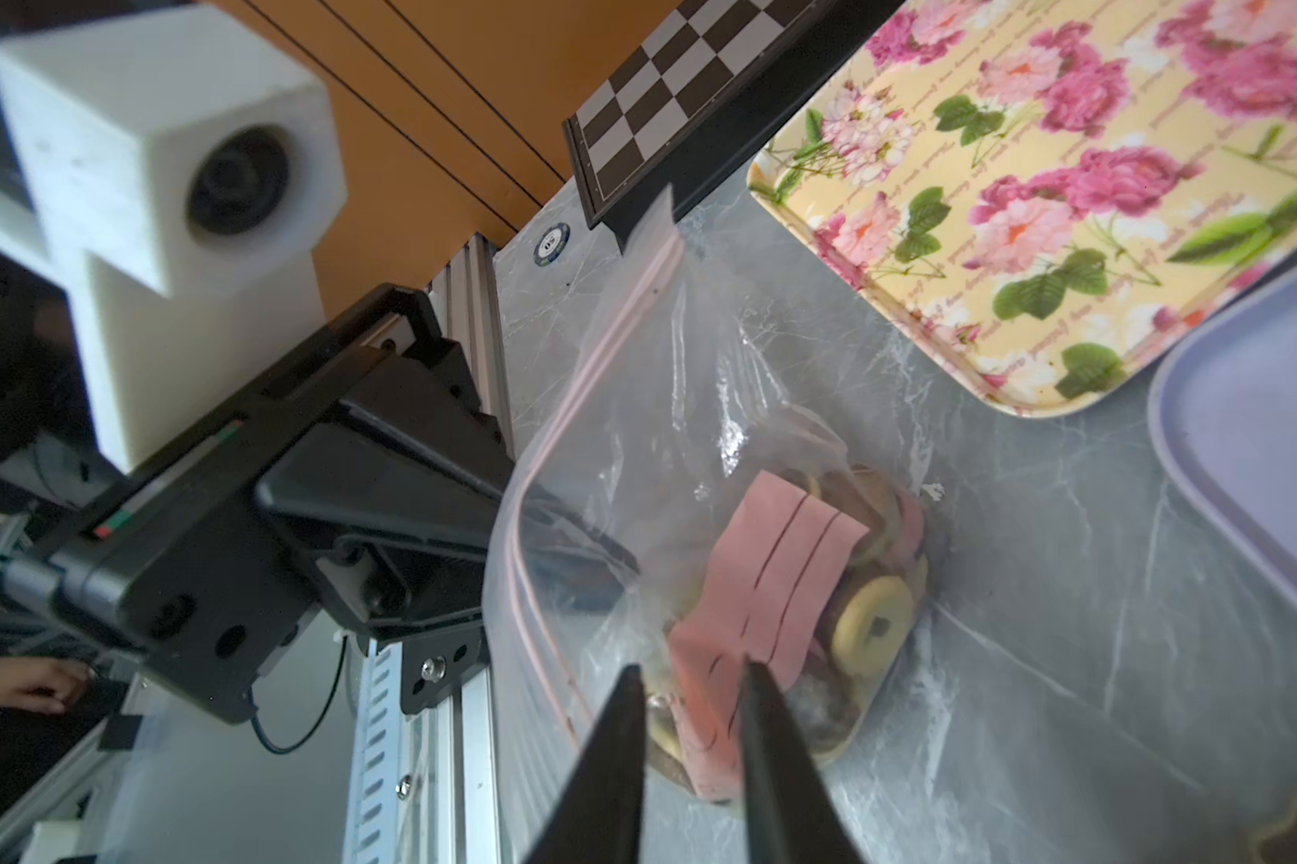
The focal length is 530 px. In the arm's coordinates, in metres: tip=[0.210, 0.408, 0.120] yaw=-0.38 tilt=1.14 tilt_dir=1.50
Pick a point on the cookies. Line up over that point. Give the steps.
Cookies: pixel (869, 624)
Spot straight below the gripper: (825, 716)
Gap right in the picture: about 0.016 m
Gap up in the picture: about 0.018 m
Picture right, in the arm's axes = (cos(yaw), sin(yaw)) = (cos(-0.38), sin(-0.38)) = (0.929, -0.371)
Picture up, in the arm's axes = (-sin(yaw), cos(yaw)) = (0.371, 0.929)
Move = gap right * picture right + gap up * picture up = 0.016 * (0.929, -0.371) + 0.018 * (0.371, 0.929) = (0.022, 0.011) m
Target = tip + move = (0.210, 0.408) + (0.022, 0.011) = (0.232, 0.419) m
Length of the move = sqrt(0.022^2 + 0.011^2) = 0.025 m
Lined up already (within 0.02 m)? 0.025 >= 0.02, so no
